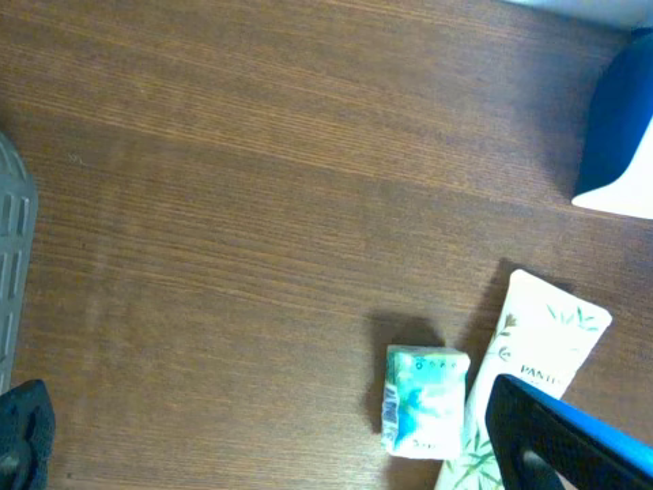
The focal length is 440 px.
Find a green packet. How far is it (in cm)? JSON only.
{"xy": [425, 383], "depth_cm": 29.9}
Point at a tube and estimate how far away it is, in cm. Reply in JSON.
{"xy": [551, 325], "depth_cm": 31.1}
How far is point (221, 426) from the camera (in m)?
0.32
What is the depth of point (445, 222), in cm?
33.4
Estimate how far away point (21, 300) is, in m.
0.30
